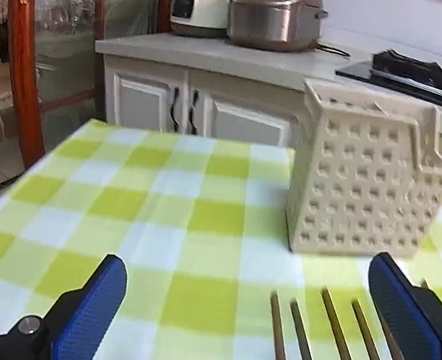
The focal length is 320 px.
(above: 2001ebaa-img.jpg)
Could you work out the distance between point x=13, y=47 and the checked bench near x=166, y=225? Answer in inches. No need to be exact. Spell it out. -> Thirty-six inches
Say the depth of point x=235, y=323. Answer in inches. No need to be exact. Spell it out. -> Nine inches
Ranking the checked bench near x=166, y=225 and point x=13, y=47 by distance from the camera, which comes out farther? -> Point x=13, y=47
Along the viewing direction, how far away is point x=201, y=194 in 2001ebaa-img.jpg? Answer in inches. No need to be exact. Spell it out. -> Fifteen inches
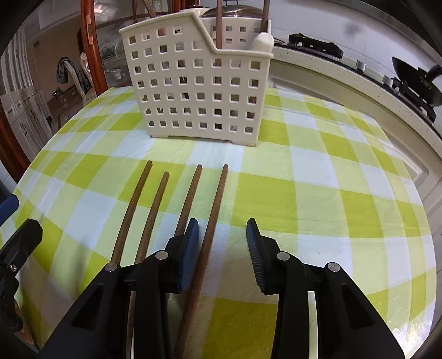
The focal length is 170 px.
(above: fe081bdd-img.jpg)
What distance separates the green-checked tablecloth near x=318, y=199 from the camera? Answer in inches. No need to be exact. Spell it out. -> Six inches
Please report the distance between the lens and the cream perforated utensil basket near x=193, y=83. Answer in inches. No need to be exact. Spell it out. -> Six inches
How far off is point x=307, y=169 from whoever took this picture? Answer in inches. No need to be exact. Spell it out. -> Seven inches
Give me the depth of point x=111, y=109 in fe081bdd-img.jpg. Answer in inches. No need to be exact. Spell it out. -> Eleven inches
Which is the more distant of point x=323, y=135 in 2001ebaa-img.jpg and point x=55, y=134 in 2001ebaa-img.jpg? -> Point x=55, y=134 in 2001ebaa-img.jpg
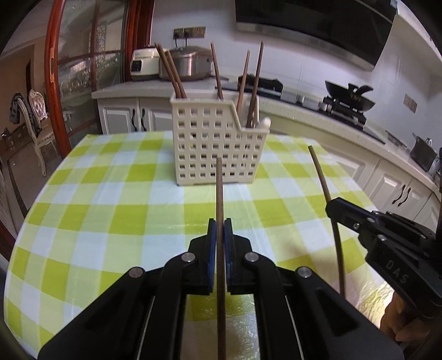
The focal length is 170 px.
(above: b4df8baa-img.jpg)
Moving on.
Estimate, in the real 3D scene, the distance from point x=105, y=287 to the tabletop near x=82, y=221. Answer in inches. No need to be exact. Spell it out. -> Five inches
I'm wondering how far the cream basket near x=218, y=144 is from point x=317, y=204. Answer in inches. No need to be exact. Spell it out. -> Nine inches
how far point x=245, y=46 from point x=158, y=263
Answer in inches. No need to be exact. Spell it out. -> Forty-eight inches
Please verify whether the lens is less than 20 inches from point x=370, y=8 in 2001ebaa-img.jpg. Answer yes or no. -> No
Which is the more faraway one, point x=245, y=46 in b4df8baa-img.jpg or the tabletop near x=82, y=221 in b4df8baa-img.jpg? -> Point x=245, y=46 in b4df8baa-img.jpg
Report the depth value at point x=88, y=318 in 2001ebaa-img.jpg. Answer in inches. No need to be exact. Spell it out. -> Three inches
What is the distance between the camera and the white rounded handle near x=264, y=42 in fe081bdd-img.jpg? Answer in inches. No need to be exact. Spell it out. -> Four inches
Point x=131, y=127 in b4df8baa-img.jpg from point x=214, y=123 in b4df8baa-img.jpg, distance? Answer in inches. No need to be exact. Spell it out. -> Thirty inches
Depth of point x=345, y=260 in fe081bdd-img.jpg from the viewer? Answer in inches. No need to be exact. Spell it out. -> Four inches
